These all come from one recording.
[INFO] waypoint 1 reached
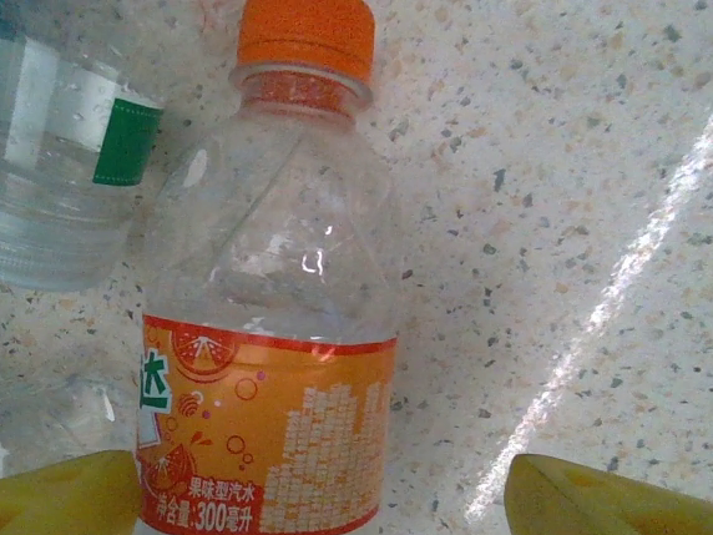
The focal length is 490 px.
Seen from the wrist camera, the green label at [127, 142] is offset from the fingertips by 4 cm to the left.
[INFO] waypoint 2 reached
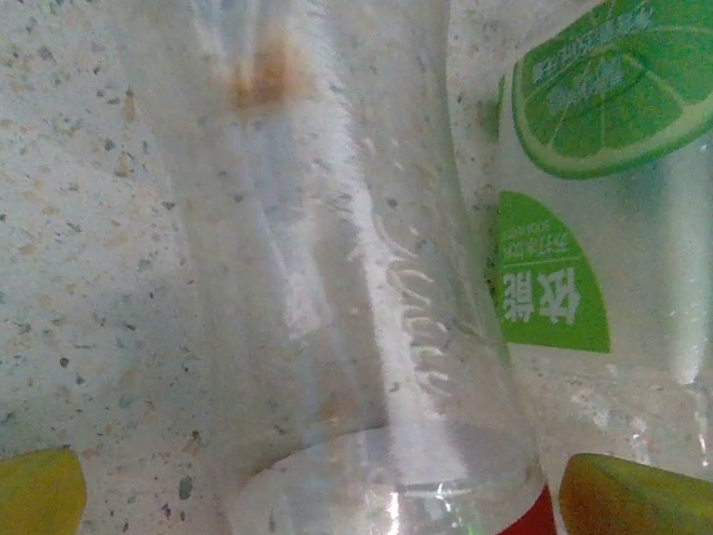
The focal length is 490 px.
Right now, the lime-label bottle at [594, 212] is 8 cm from the gripper tips.
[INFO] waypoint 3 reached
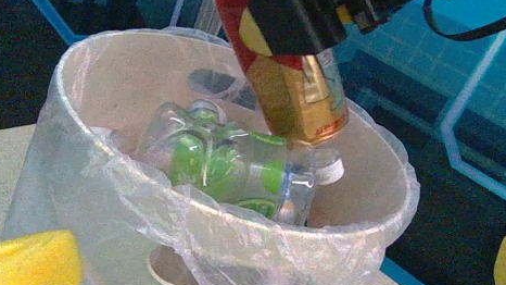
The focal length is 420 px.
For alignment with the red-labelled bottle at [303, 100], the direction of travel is right.
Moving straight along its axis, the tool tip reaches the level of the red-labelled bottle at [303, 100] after 20 cm.
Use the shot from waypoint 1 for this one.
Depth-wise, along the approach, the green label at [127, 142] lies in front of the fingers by 4 cm.
